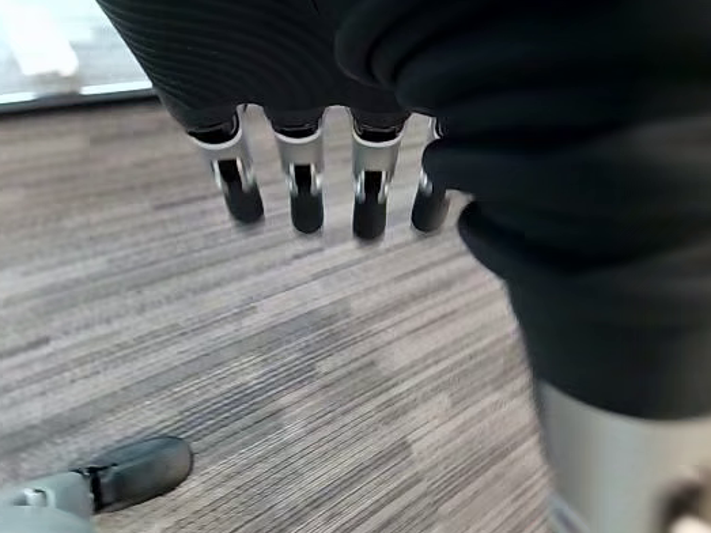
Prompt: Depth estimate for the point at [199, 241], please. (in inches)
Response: That's 24.2 inches.

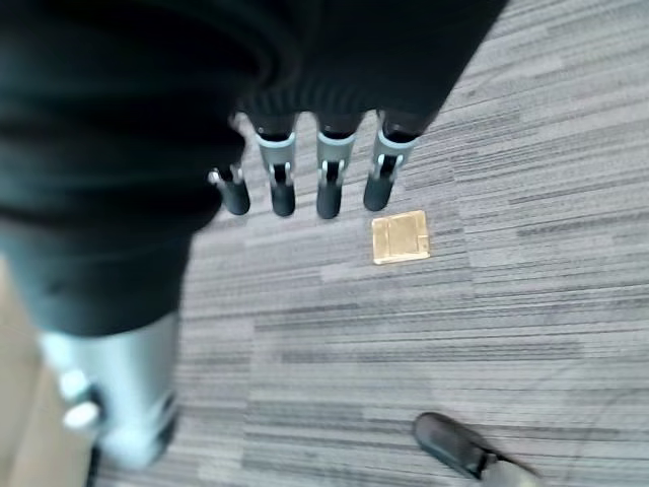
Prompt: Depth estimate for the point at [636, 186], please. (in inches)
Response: That's 20.3 inches.

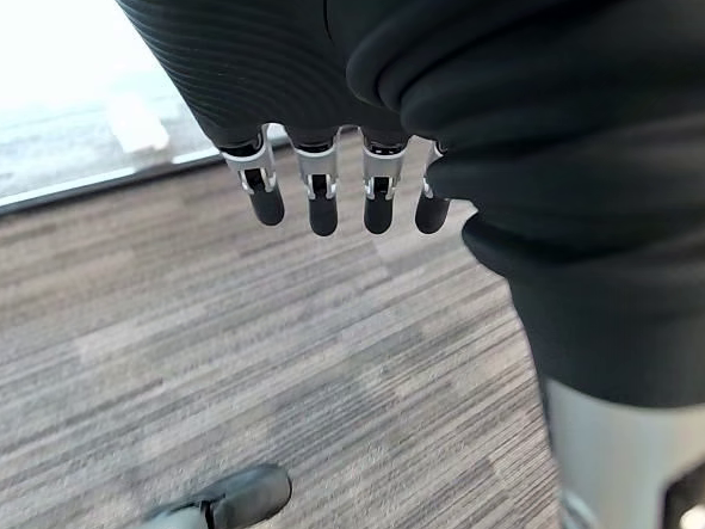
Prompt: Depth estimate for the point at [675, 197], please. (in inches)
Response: That's 1.8 inches.

